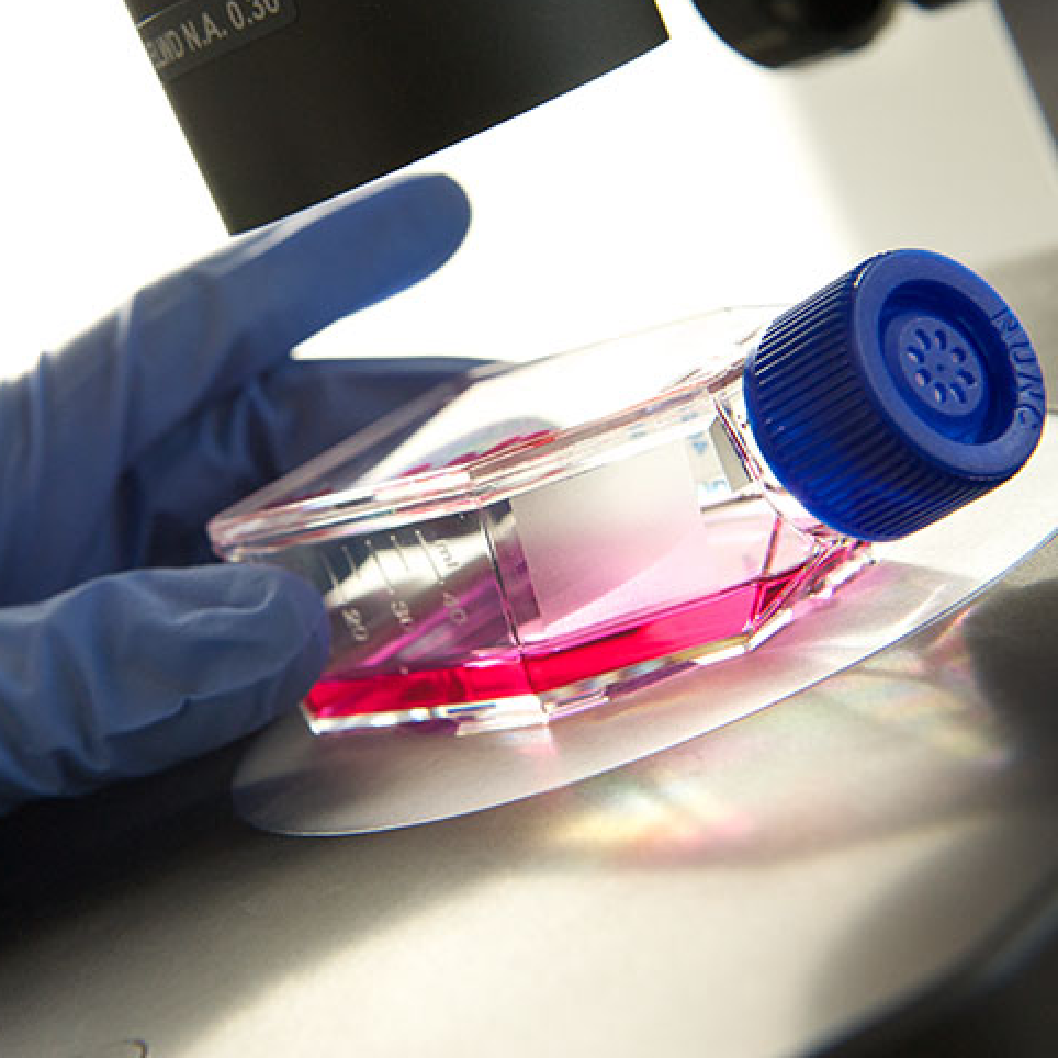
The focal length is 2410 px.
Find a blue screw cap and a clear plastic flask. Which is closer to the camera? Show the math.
Blue screw cap: at (894, 394), depth ~ 25.0 cm
Clear plastic flask: at (644, 494), depth ~ 27.9 cm
Depths: 25.0 < 27.9
Answer: blue screw cap
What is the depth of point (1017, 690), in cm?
23.5
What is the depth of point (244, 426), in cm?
37.6
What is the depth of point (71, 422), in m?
0.365
